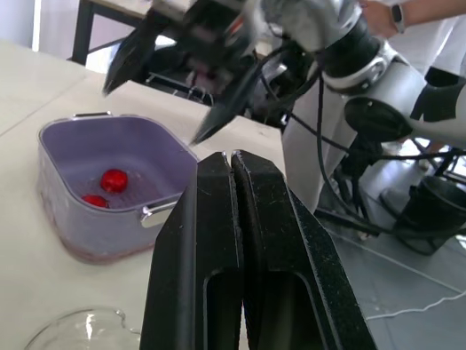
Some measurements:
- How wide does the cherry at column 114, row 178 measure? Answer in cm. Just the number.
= 2.9
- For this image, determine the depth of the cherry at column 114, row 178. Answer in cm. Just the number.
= 38.0
